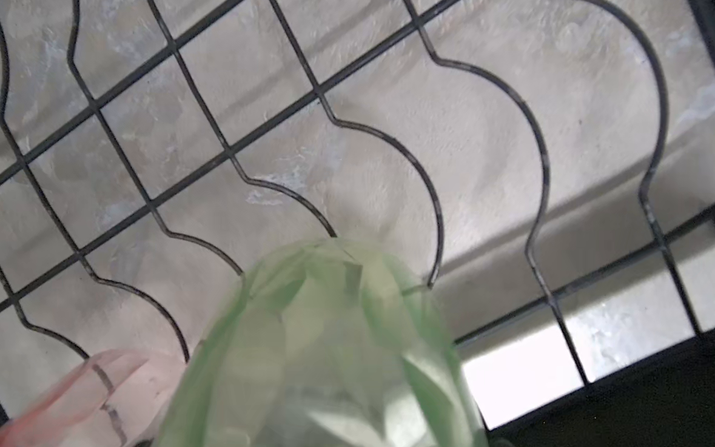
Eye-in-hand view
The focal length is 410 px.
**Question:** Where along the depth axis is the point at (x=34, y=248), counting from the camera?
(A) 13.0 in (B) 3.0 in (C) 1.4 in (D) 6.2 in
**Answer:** (D) 6.2 in

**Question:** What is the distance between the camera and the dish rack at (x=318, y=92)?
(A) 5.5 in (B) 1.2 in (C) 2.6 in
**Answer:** (A) 5.5 in

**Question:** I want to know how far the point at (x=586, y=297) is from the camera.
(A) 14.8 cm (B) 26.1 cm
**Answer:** (A) 14.8 cm

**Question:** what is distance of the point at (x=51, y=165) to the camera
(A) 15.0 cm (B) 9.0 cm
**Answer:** (A) 15.0 cm

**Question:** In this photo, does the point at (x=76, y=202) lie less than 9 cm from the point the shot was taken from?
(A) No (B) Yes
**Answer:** (A) No

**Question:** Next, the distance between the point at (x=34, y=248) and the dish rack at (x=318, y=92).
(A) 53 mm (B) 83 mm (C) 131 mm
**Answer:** (C) 131 mm

